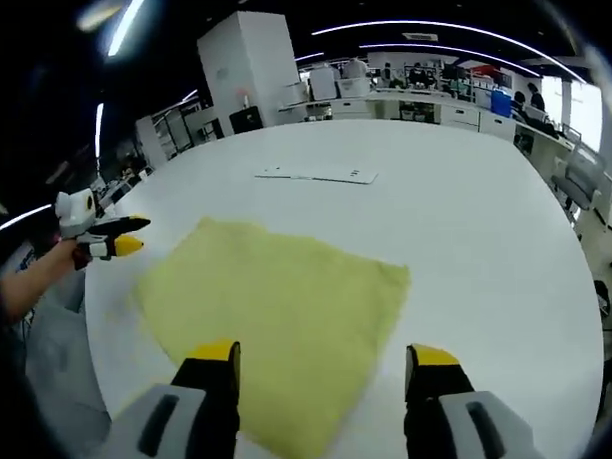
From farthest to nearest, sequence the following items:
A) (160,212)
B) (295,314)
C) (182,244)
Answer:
(160,212), (182,244), (295,314)

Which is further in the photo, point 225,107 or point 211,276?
point 225,107

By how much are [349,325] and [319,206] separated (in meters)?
0.21

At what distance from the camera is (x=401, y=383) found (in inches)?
4.76

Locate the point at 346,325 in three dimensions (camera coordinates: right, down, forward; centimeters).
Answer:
(3.5, 8.5, 17.0)

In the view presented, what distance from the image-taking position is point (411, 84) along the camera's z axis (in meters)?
3.40

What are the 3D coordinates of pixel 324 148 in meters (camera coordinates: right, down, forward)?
(0.050, -0.231, 0.567)

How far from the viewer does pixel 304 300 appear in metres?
0.20

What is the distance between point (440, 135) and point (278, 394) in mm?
780

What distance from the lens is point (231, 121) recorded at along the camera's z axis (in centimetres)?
231.8

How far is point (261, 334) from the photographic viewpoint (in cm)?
18.2

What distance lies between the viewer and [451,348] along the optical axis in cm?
12.8

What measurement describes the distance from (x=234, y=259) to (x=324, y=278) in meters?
0.13

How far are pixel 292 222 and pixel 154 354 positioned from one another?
0.28 meters

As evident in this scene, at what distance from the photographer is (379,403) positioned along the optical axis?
113 millimetres

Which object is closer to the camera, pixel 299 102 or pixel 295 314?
pixel 295 314

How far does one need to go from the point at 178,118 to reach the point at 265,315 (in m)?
6.27

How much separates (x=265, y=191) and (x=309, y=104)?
81.66 inches

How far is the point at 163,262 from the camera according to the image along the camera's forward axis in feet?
1.05

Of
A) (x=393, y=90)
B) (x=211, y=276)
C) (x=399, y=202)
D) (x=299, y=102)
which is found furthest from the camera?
(x=393, y=90)

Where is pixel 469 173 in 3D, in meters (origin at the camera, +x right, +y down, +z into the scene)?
(0.344, -0.129, 0.340)

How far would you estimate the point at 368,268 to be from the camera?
216 mm

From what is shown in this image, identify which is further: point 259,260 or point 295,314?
point 259,260
